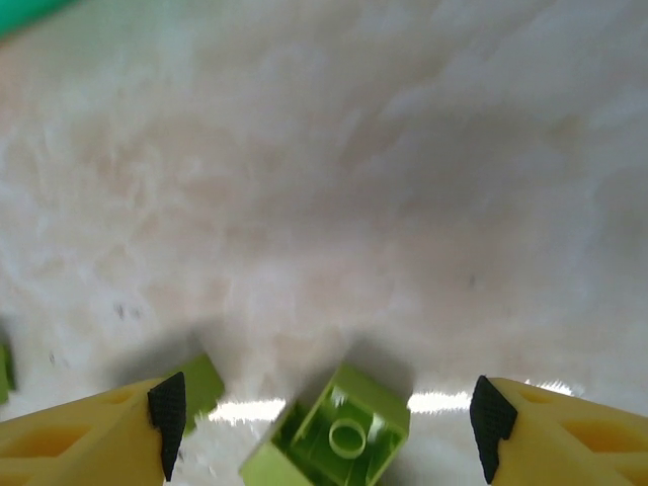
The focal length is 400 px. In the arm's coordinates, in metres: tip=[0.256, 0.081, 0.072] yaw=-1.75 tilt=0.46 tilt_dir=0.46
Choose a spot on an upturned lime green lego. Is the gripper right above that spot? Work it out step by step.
Upturned lime green lego: at (334, 440)
Going straight down, the gripper lands at: (372, 324)
Gap right in the image ≈ -0.010 m
Gap up in the image ≈ -0.037 m
Image right, in the arm's axes = (cos(yaw), sin(yaw)) = (cos(-1.75), sin(-1.75)) = (-0.178, -0.984)
Image up, in the arm's axes = (-sin(yaw), cos(yaw)) = (0.984, -0.178)
Move = gap right × image right + gap up × image up = -0.010 × (-0.178, -0.984) + (-0.037) × (0.984, -0.178) = (-0.035, 0.016) m
New position = tip + move = (0.256, 0.081) + (-0.035, 0.016) = (0.221, 0.097) m
Length of the move = √((-0.035)² + 0.016²) = 0.038 m
Lined up (within 0.02 m)? 0.038 ≥ 0.02, so no
